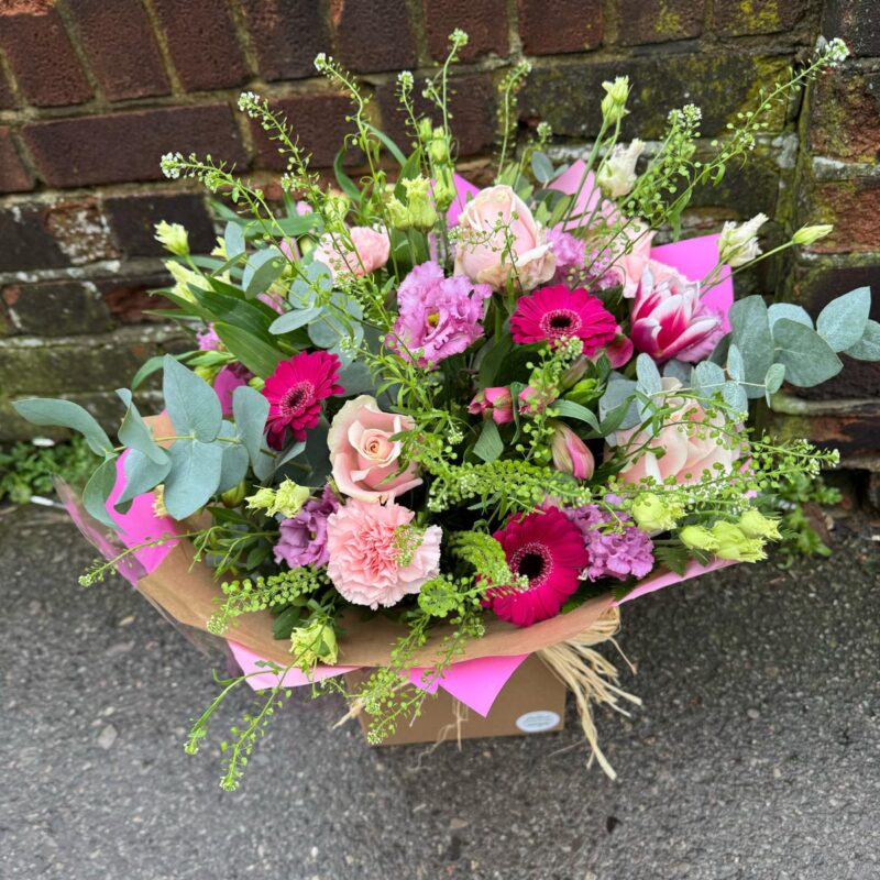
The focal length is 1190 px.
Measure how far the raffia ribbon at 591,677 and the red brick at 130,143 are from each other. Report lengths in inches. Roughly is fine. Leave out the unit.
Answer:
26
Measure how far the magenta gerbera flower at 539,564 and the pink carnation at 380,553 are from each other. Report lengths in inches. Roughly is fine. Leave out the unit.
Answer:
5
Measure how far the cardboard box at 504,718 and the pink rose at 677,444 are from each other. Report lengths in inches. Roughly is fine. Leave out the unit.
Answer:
14
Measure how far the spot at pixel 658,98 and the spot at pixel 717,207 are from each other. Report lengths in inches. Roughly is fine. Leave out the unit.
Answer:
5
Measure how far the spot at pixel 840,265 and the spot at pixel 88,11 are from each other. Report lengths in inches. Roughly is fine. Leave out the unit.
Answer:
27
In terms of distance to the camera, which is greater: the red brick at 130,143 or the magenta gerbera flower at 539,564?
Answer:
red brick
